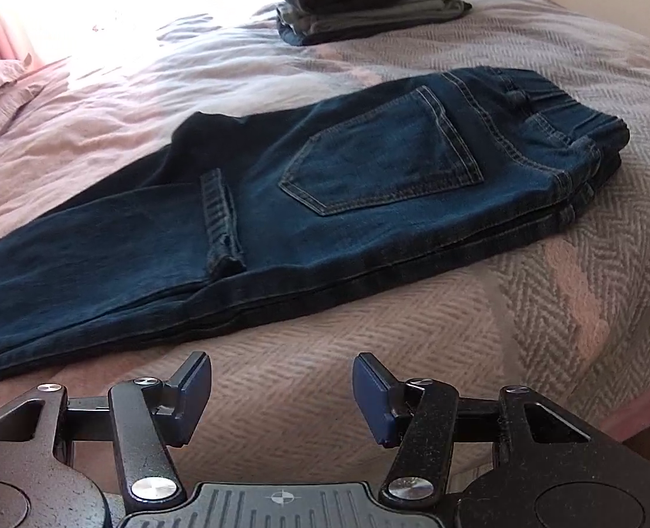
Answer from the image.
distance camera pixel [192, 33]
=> 1.005 meters
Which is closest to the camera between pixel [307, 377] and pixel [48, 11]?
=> Pixel [307, 377]
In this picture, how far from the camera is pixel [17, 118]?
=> 0.897 meters
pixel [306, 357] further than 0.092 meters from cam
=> Yep
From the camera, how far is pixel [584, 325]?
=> 0.220 meters
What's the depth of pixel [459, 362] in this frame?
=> 0.216 meters
